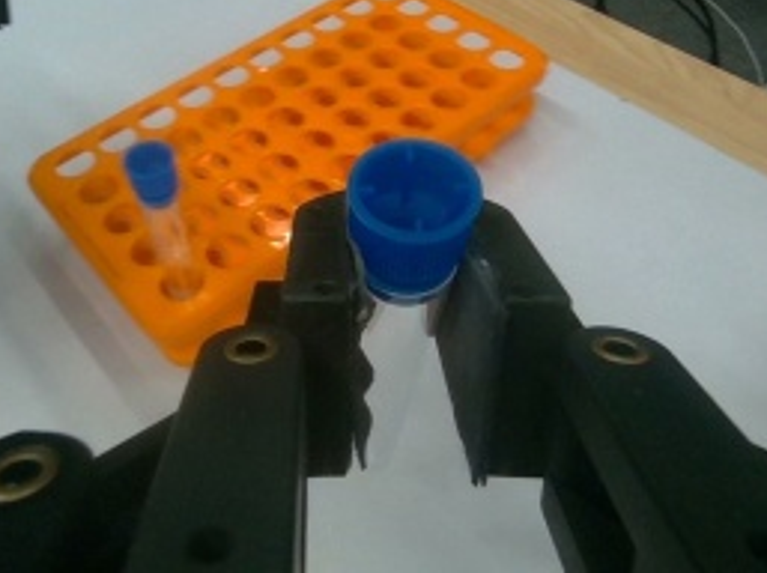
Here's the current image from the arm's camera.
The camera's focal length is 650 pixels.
grip width for the blue cap located at (x=416, y=192) = 15 mm.
the blue cap located at (x=416, y=192) end-to-end length = 21 mm.
farther item, the blue cap located at (x=416, y=192) vs the blue-capped tube located at (x=147, y=159) = The blue-capped tube.
